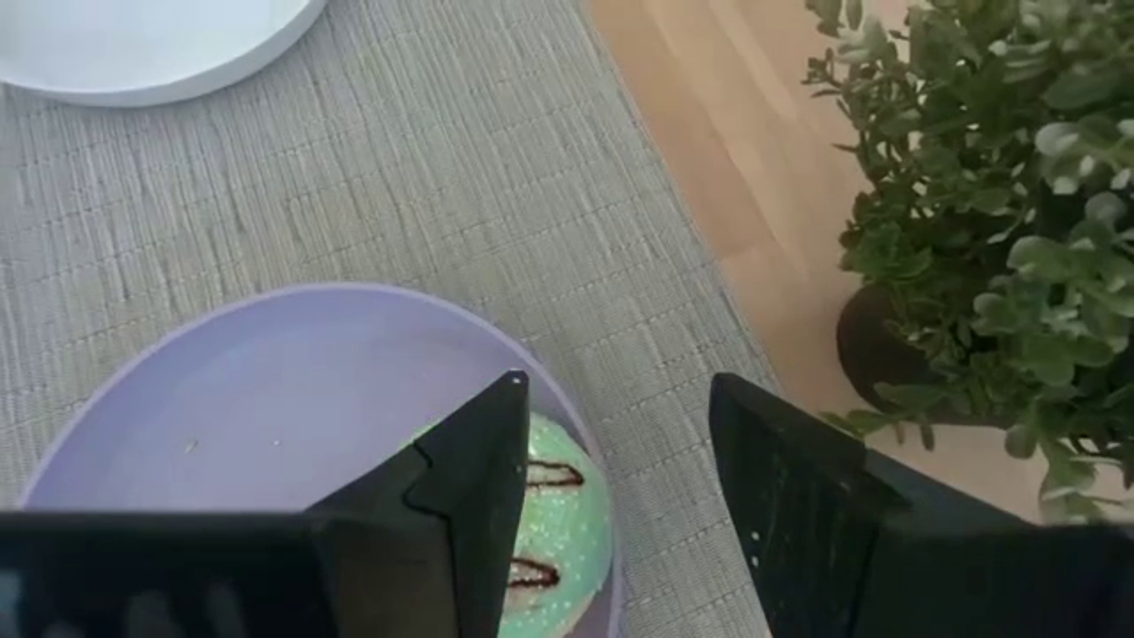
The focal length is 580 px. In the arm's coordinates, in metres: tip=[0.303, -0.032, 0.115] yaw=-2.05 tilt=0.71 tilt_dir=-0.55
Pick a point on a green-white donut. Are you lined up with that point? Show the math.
Green-white donut: at (559, 516)
Going straight down, the gripper lands at: (582, 468)
Offset right in the image ~ -0.008 m
Offset up in the image ~ -0.015 m
Image right, in the arm's axes = (cos(yaw), sin(yaw)) = (cos(-2.05), sin(-2.05)) = (-0.461, -0.887)
Image up, in the arm's axes = (-sin(yaw), cos(yaw)) = (0.887, -0.461)
Move = offset right * image right + offset up * image up = -0.008 * (-0.461, -0.887) + (-0.015) * (0.887, -0.461) = (-0.010, 0.014) m
Goal = tip + move = (0.303, -0.032) + (-0.010, 0.014) = (0.293, -0.018) m
Distance to move = sqrt((-0.010)**2 + 0.014**2) = 0.017 m
Lined up (within 0.02 m)? 0.017 < 0.02, so yes
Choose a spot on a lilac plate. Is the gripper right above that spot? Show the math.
Lilac plate: at (268, 408)
Going straight down, the gripper lands at: (582, 468)
Offset right in the image ~ -0.118 m
Offset up in the image ~ 0.024 m
Image right, in the arm's axes = (cos(yaw), sin(yaw)) = (cos(-2.05), sin(-2.05)) = (-0.461, -0.887)
Image up, in the arm's axes = (-sin(yaw), cos(yaw)) = (0.887, -0.461)
Move = offset right * image right + offset up * image up = -0.118 * (-0.461, -0.887) + 0.024 * (0.887, -0.461) = (0.076, 0.094) m
Goal = tip + move = (0.303, -0.032) + (0.076, 0.094) = (0.379, 0.062) m
Distance to move = sqrt(0.076**2 + 0.094**2) = 0.121 m
Lined up (within 0.02 m)? 0.121 >= 0.02, so no
